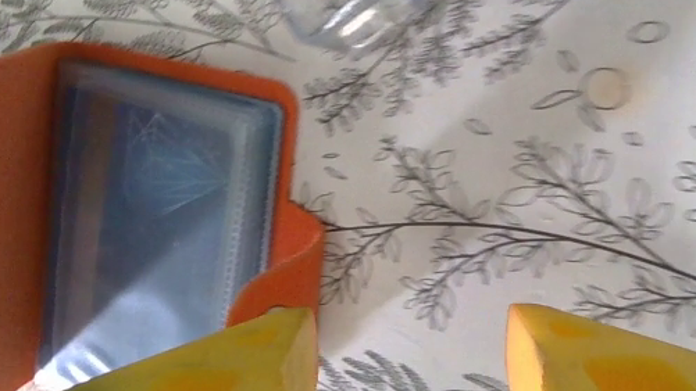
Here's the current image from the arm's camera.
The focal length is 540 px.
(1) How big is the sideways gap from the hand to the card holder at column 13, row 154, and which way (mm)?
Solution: 109 mm left
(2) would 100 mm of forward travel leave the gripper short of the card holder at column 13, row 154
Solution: no
